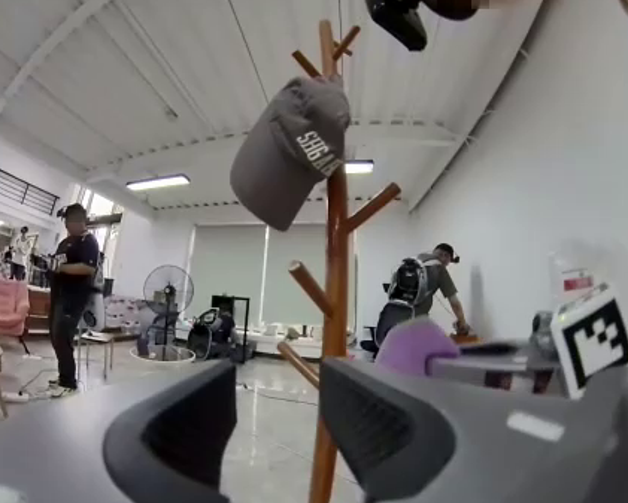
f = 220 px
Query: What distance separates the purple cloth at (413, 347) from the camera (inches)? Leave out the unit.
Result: 9.1
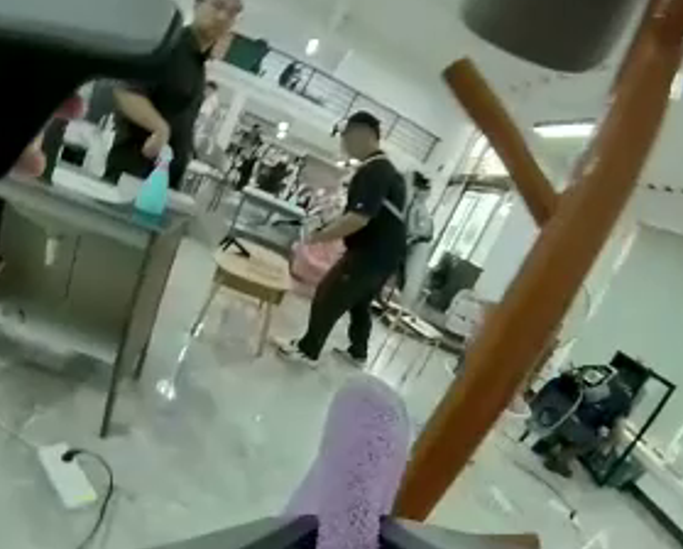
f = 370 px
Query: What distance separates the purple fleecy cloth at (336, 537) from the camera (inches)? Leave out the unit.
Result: 3.1
